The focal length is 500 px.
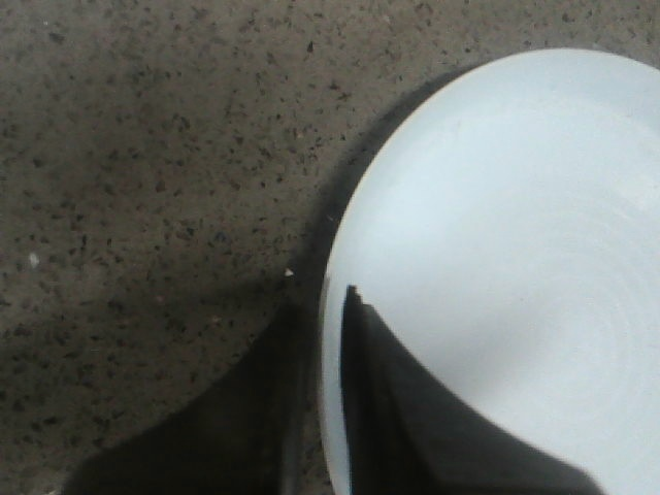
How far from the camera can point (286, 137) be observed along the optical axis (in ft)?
0.494

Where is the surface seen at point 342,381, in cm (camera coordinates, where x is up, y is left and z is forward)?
(-4.0, -0.3, 13.1)

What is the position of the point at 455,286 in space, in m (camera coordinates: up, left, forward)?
(-0.019, -0.038, 0.155)

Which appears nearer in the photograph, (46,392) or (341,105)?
(46,392)

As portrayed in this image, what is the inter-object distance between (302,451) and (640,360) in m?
0.117

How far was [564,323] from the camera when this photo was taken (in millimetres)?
164

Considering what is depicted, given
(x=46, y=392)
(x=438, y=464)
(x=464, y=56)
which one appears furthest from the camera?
(x=464, y=56)

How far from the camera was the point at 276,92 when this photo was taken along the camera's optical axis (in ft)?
0.499

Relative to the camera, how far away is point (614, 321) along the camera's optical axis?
169 mm

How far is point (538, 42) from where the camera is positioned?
183 millimetres

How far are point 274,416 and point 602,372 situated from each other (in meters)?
0.134

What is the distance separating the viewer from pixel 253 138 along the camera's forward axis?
0.148 m

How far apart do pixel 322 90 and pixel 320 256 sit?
0.169 feet

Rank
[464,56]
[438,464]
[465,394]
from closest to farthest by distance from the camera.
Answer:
1. [438,464]
2. [465,394]
3. [464,56]

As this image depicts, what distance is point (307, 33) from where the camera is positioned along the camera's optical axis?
15.8 centimetres

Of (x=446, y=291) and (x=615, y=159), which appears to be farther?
(x=615, y=159)

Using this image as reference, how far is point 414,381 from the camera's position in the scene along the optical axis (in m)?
0.088

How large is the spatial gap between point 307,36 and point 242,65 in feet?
0.076

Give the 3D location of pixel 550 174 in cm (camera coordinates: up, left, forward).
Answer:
(1.6, -7.2, 16.8)

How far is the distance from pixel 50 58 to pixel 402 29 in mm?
106

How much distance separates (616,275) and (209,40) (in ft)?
0.497

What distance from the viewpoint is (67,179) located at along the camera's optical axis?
0.434ft
